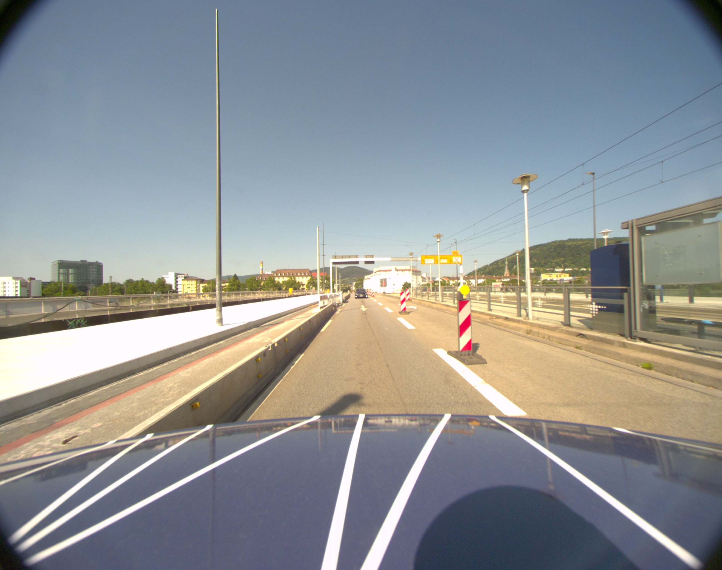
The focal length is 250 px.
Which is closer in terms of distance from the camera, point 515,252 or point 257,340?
point 257,340

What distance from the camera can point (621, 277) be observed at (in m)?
5.25

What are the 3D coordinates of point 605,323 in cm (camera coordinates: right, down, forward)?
(538, 79, 560)

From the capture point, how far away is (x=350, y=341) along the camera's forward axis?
7652mm

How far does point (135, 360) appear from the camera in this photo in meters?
5.61

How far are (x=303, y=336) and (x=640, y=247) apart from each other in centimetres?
763

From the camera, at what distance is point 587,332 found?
646 centimetres

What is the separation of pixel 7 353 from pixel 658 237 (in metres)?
14.0

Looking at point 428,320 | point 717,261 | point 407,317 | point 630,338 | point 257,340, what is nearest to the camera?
point 717,261

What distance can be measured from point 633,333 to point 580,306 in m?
12.4

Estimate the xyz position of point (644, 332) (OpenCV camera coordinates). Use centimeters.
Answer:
(514, 82, 463)

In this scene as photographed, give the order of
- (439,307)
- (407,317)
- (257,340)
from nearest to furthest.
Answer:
1. (257,340)
2. (407,317)
3. (439,307)

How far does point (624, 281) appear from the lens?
204 inches

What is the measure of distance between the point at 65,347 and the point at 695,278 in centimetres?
1347

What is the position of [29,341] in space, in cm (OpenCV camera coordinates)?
(-985, 158, 750)

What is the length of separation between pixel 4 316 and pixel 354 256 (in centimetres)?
4967

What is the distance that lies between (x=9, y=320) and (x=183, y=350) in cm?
618

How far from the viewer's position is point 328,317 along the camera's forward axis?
13.5 metres

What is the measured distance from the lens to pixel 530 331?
7.28 meters

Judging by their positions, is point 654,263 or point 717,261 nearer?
point 717,261

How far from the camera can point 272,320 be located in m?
13.2

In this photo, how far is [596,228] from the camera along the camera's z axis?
2467cm
